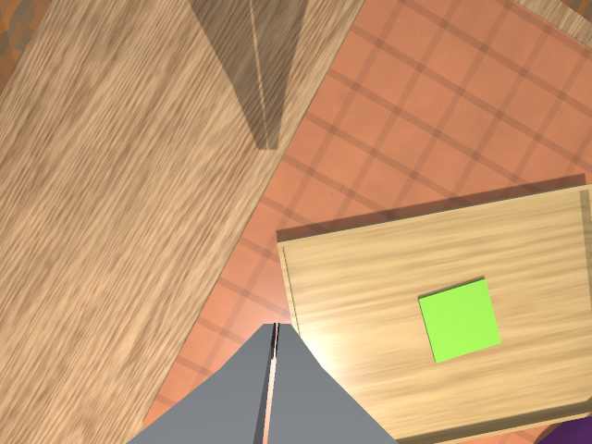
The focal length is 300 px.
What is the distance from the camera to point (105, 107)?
24.7 cm

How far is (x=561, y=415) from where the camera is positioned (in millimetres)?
271

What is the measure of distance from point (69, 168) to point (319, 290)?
9.13 inches

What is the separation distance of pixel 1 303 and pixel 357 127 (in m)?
0.34

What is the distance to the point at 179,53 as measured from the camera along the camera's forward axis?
24.6cm

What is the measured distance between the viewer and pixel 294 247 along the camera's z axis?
0.842ft

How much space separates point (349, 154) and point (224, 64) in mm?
127

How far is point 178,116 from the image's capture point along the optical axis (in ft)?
0.82

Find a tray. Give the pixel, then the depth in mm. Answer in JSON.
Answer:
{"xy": [434, 252], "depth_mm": 261}

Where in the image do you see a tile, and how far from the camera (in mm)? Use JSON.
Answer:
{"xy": [460, 320], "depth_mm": 264}

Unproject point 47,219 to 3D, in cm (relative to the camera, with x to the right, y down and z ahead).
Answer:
(-20.8, -0.2, 25.3)

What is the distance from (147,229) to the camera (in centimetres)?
25.7

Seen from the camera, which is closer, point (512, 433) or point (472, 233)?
point (472, 233)

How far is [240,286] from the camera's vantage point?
0.856 feet

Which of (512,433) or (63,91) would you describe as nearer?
(63,91)

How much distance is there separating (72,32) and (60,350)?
0.867ft

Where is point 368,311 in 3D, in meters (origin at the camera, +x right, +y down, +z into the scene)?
(0.063, 0.078, 0.264)

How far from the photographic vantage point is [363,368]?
0.27 metres
